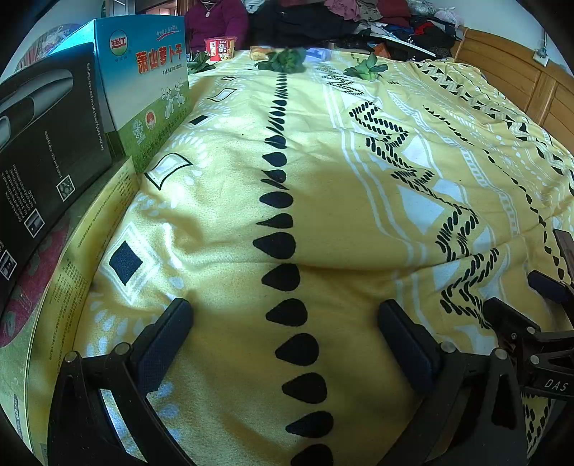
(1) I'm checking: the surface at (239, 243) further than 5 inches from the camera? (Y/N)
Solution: N
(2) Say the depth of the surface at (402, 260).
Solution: 4.1 inches
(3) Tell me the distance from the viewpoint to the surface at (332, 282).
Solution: 4.0 inches
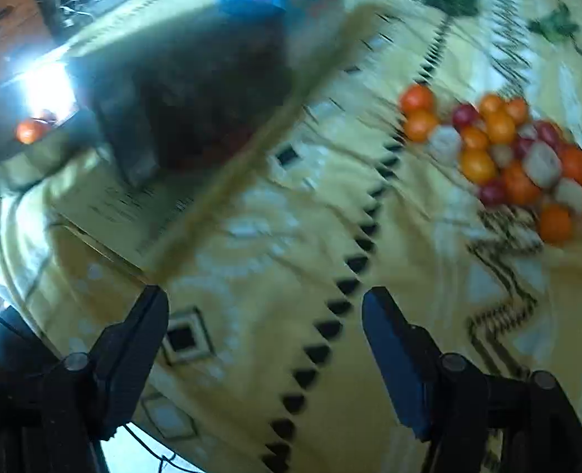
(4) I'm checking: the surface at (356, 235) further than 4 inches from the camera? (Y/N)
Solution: Y
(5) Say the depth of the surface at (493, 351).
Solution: 7.3 inches
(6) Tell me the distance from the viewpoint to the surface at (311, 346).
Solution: 8.5 inches
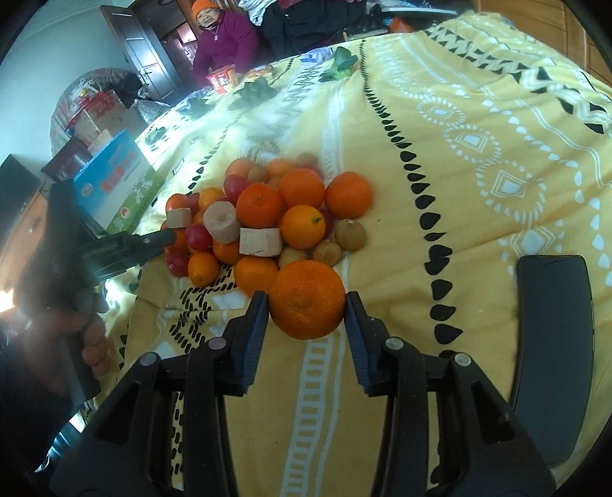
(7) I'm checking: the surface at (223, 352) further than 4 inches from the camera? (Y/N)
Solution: N
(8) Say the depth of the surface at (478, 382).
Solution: 2.0 inches
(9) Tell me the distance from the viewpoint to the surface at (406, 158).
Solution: 8.6 inches
